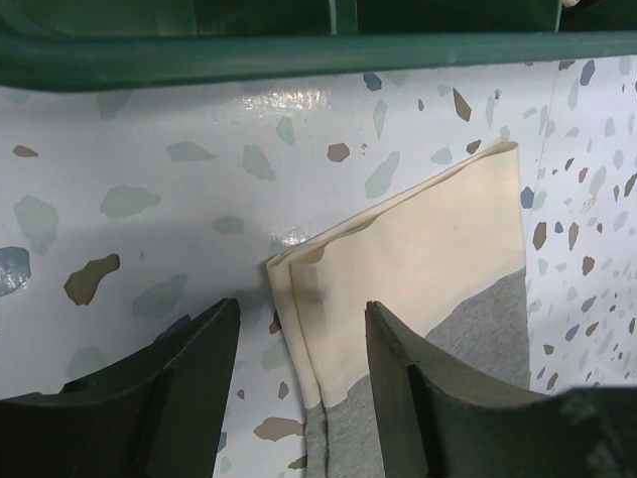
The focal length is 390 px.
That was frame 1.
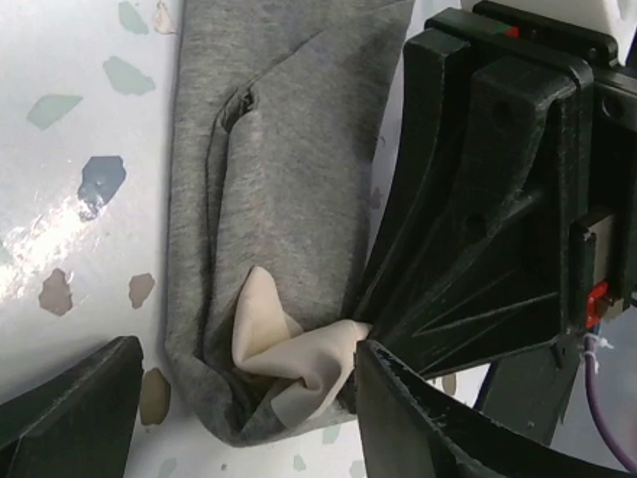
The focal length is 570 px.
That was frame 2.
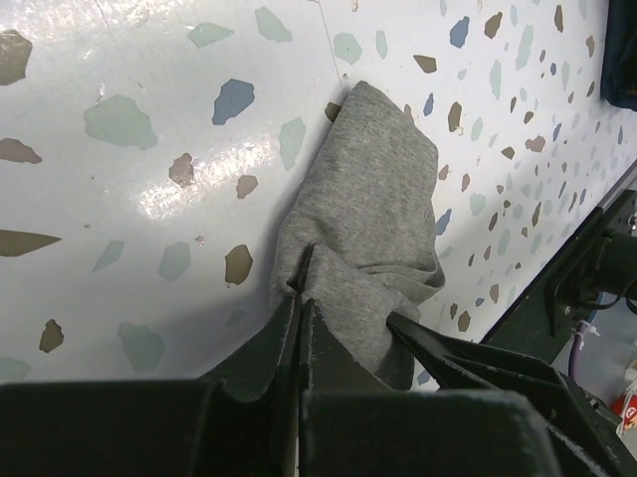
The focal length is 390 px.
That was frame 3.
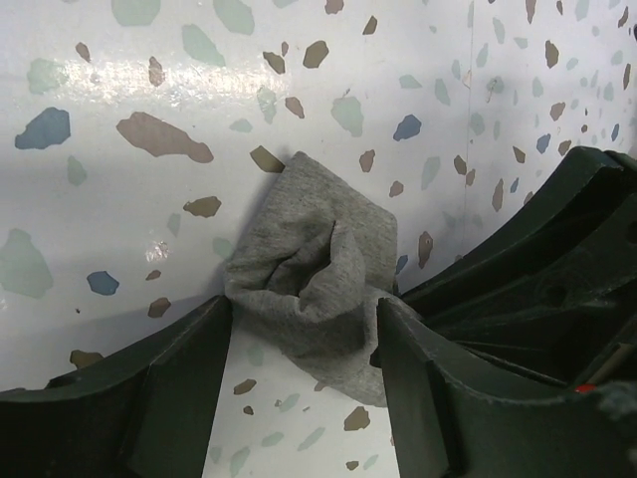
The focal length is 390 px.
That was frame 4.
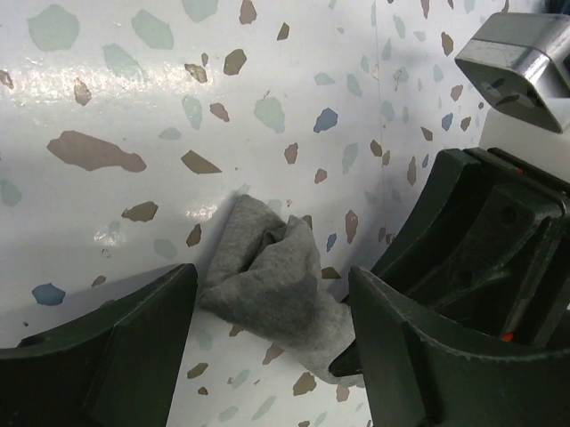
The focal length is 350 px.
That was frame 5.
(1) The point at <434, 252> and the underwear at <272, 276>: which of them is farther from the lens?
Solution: Looks like the point at <434, 252>.
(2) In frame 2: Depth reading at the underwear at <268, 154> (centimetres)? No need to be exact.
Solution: Around 18cm.
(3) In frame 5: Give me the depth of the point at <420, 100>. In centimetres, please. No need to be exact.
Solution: Maybe 25cm.
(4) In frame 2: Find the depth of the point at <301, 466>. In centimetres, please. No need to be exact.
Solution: The depth is 21cm.
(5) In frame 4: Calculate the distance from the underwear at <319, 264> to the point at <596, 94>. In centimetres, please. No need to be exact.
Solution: That's roughly 28cm.
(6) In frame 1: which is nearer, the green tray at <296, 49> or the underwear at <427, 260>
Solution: the green tray
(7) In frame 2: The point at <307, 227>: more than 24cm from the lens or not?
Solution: no
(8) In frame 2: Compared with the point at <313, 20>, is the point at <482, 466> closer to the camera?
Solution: yes
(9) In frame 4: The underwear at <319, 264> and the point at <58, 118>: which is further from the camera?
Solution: The underwear at <319, 264> is the farther one.
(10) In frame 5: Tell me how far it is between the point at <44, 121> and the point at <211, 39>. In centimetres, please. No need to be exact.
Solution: Roughly 7cm in a straight line.
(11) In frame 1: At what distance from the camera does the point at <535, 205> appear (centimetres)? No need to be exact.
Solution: 24cm.
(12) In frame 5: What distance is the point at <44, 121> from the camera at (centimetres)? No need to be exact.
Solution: It's roughly 11cm from the lens.
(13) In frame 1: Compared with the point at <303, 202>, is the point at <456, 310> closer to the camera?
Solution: no
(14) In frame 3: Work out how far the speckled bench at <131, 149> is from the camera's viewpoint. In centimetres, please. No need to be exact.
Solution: Roughly 12cm from the viewpoint.
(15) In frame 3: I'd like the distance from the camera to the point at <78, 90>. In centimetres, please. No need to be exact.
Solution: 11cm or so.
